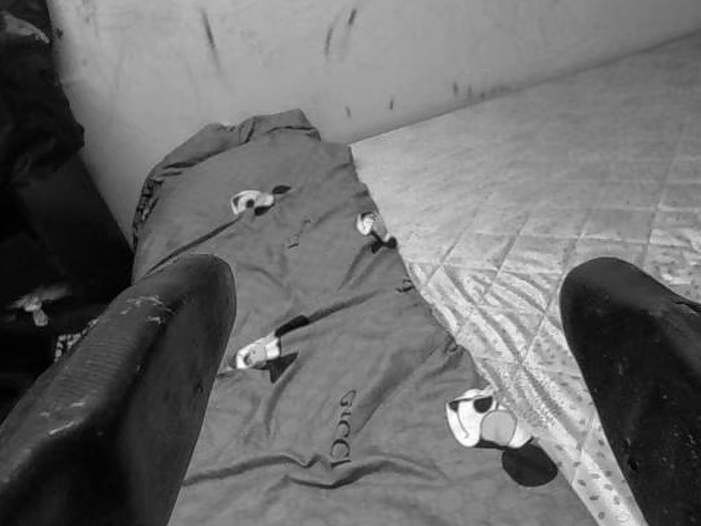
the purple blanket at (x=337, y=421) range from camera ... 57.6 cm
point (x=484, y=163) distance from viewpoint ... 105.3 cm
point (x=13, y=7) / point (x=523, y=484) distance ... 121.4 cm
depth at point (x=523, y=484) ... 47.1 cm
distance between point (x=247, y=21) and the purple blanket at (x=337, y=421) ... 96.8 cm
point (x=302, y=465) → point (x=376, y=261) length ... 36.2 cm
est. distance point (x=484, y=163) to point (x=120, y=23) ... 83.3 cm
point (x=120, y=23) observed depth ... 113.0 cm
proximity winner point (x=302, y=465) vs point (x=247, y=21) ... Point (x=302, y=465)
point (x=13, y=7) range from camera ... 103.4 cm
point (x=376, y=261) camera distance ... 82.5 cm
